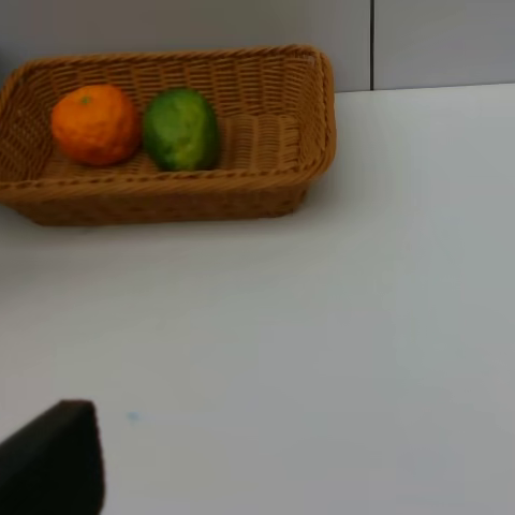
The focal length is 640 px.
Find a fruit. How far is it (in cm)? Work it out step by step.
Position in the image: (94, 120)
Edges: (96, 85), (96, 164)
Span in the image = 164 - 85 = 79 px
Real span ≈ 6.7 cm
Distance = focal length · real span / span in the image = 640 · 6.7 / 79 = 54.3 cm
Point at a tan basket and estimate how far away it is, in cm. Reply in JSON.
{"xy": [270, 96], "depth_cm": 61.2}
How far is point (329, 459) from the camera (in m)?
0.384
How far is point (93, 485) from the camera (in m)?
0.116
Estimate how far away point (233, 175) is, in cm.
48.2
